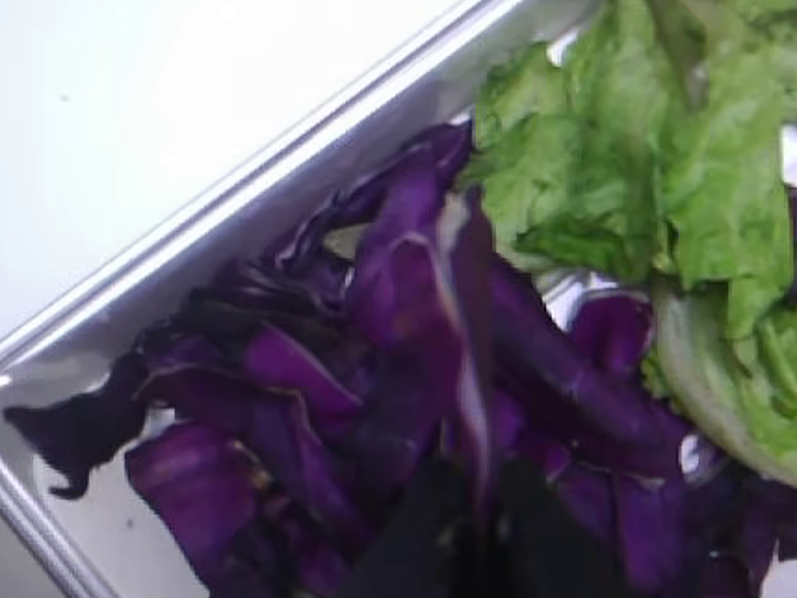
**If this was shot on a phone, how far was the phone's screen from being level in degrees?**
2

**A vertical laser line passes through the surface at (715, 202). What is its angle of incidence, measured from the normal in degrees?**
15

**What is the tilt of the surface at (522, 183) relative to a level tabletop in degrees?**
9

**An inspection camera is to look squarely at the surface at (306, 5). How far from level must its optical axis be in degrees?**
90

